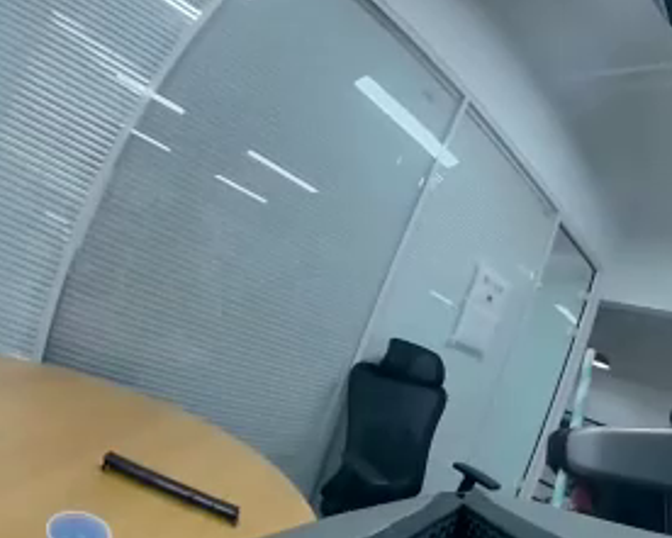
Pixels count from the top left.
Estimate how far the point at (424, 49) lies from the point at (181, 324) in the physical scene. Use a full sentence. The actual distance between the point at (181, 324) and the point at (424, 49) is close to 1.51 meters.
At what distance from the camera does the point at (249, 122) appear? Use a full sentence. The point at (249, 122) has a depth from the camera of 1.31 meters.
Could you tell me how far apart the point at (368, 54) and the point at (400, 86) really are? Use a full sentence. As the crow flies, the point at (368, 54) to the point at (400, 86) is 0.19 meters.
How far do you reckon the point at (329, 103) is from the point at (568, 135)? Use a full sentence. The distance from the point at (329, 103) to the point at (568, 135) is 1.84 meters.
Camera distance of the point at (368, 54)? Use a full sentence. The distance between the lens and the point at (368, 54) is 1.47 meters.
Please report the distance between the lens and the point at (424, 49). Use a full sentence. The distance between the lens and the point at (424, 49) is 1.55 meters.
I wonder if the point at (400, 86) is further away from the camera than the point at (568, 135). No
